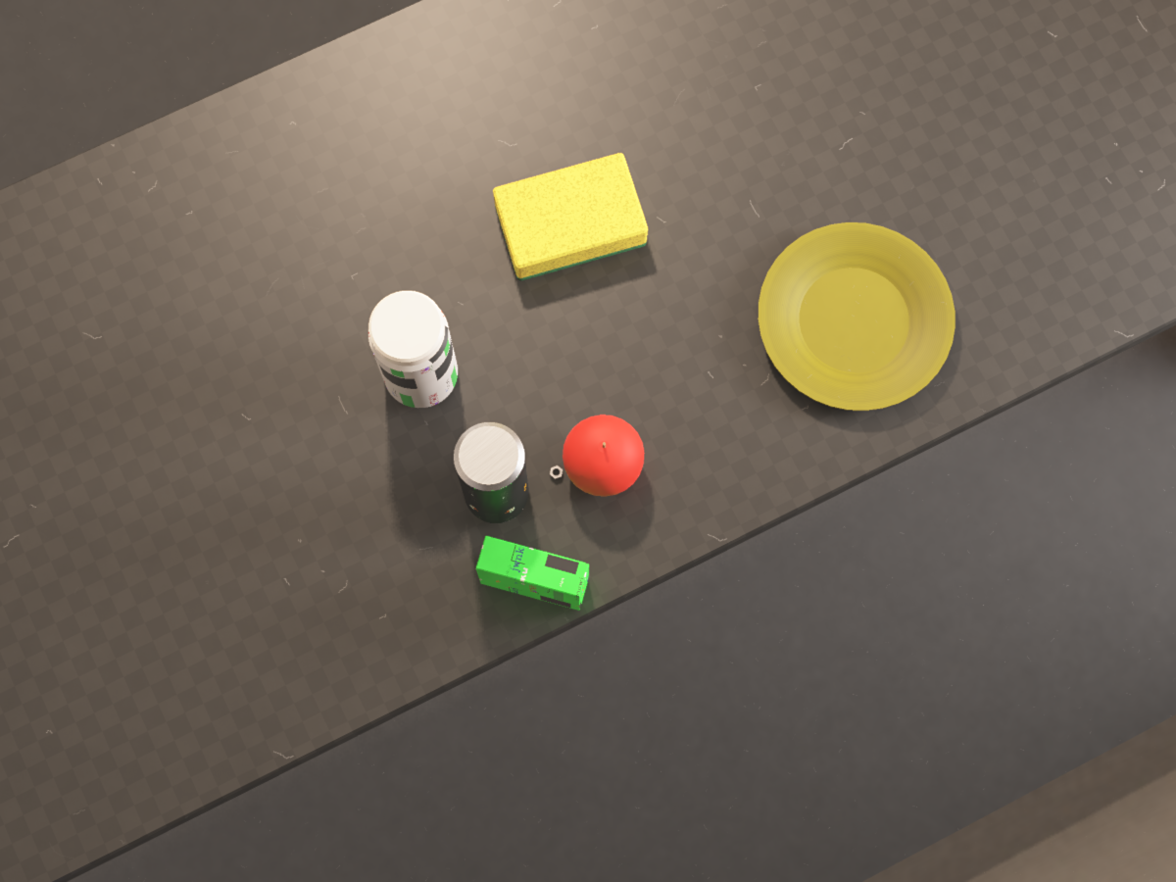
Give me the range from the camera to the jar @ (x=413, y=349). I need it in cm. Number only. 130
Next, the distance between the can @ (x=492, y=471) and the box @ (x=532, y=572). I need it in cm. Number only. 9
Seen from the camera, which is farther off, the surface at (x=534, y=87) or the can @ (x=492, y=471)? surface at (x=534, y=87)
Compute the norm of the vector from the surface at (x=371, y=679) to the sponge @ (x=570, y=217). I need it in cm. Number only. 41
